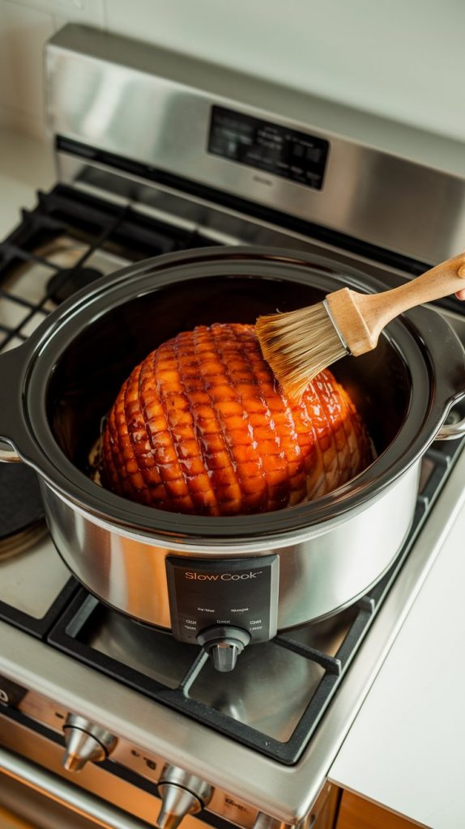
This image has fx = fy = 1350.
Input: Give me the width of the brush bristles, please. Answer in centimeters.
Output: about 7.5 cm
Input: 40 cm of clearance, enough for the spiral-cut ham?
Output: yes
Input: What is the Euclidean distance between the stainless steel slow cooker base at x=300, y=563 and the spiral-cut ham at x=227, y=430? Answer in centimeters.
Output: about 12.8 cm
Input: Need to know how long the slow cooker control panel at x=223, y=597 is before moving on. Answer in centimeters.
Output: about 8.7 cm
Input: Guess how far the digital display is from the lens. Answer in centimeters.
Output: about 149.0 cm
